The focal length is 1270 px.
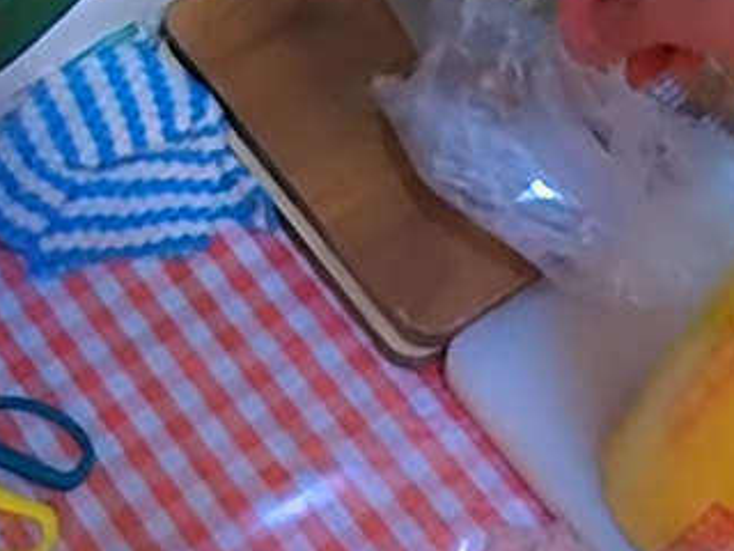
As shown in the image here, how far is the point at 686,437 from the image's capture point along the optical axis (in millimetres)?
528

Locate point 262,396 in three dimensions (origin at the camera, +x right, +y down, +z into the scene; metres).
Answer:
(-0.049, 0.056, 0.586)

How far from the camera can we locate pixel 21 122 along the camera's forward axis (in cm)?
61.0

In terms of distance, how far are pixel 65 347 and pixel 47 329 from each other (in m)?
0.014

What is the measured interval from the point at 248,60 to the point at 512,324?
18.2cm

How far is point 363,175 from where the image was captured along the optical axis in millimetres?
595

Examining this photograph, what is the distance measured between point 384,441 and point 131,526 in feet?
0.395

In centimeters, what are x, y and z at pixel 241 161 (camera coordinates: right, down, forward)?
(-6.1, -5.5, 61.7)

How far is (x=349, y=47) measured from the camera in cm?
62.1

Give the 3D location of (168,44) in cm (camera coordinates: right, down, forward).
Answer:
(-9.9, -11.5, 63.4)

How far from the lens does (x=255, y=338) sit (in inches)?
23.51

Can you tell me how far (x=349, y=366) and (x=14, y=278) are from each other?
6.58 inches

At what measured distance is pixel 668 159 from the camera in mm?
534

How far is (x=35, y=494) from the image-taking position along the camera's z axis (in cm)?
55.6

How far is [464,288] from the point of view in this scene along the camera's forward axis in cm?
57.2

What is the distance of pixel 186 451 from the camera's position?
571 millimetres

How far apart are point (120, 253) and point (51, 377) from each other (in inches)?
2.75
